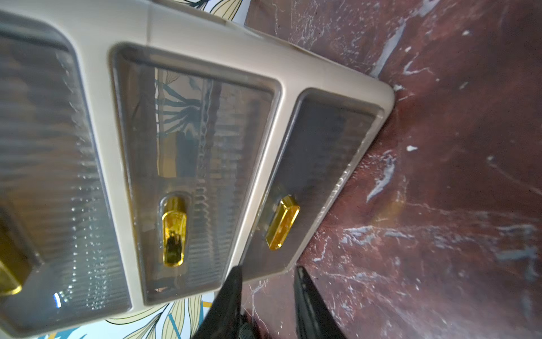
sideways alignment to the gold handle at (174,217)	left 5.3 centimetres
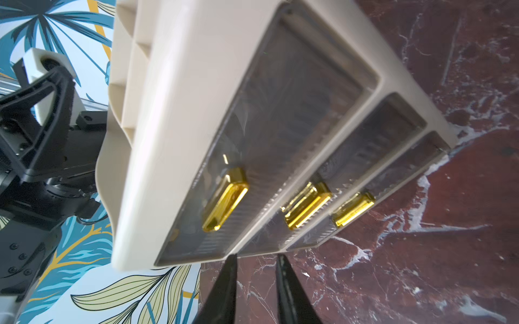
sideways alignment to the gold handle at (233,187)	left 1.2 centimetres
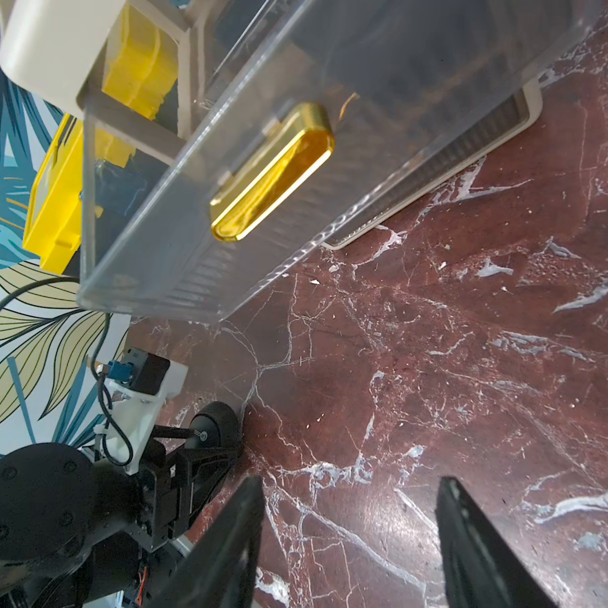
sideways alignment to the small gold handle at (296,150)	left 1.4 centimetres
